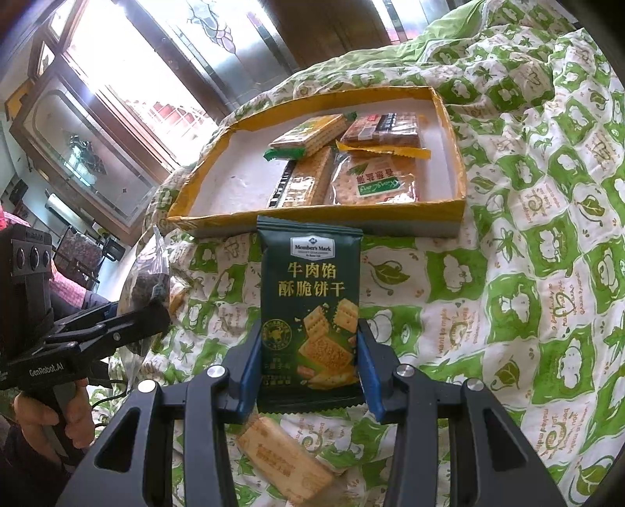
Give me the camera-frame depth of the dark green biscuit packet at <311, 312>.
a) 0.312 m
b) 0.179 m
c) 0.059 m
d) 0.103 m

d

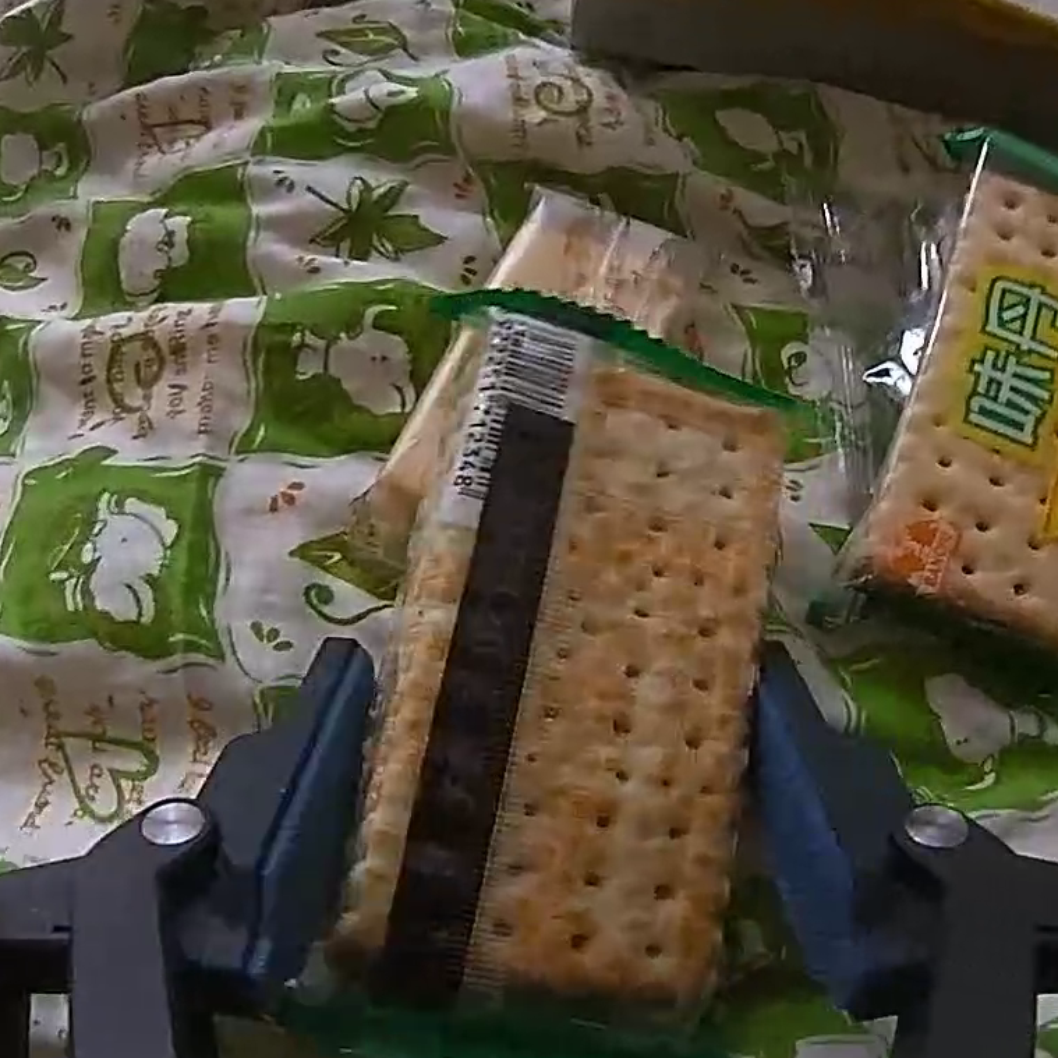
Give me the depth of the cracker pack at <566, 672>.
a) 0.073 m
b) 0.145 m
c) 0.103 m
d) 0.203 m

c

